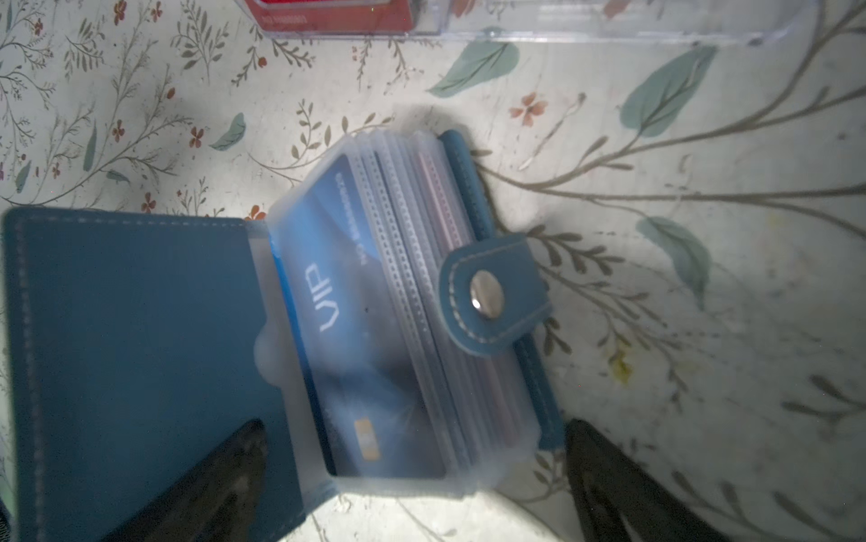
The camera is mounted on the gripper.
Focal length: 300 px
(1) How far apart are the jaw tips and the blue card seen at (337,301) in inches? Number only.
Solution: 2
